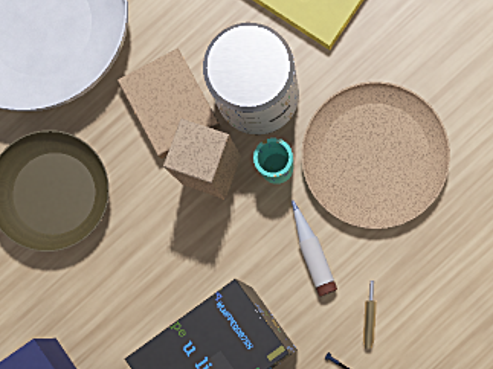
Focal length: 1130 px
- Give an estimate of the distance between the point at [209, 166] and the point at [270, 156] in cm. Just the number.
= 11.8
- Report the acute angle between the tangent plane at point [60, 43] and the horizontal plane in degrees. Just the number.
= 0
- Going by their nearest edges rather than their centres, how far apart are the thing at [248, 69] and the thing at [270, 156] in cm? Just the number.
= 1.5
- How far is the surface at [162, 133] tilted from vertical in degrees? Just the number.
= 90
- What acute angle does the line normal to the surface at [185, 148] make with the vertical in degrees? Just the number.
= 0
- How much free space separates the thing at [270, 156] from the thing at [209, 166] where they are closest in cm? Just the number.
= 1.7
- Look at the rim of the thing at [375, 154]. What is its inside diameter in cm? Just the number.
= 12.8
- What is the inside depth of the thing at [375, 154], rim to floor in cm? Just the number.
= 1.5
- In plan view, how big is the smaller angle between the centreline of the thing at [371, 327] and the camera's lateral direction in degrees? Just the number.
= 86
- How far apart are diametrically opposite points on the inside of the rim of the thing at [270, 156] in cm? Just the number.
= 2.7
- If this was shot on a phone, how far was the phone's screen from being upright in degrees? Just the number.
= 81
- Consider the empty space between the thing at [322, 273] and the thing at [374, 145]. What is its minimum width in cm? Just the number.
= 1.8
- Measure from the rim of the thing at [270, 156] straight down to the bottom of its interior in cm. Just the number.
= 5.4
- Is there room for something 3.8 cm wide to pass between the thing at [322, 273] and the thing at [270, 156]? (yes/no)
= no
